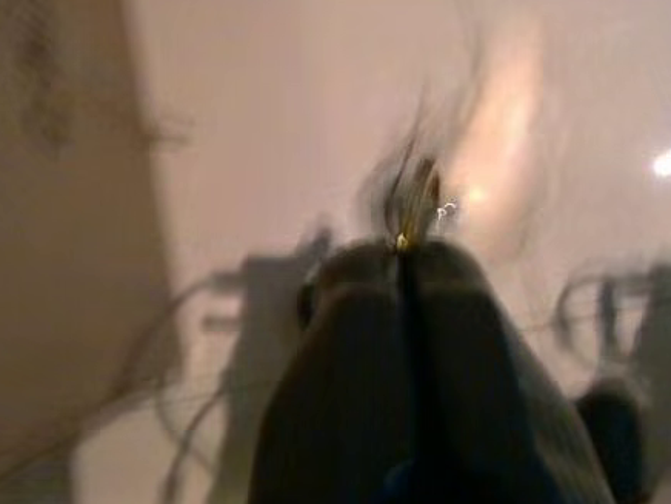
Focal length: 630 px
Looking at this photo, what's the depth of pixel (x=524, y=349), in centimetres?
roughly 7.0 centimetres
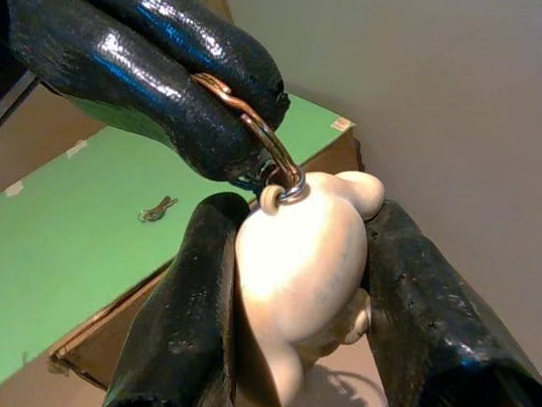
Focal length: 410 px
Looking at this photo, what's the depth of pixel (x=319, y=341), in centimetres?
roughly 7.8 centimetres
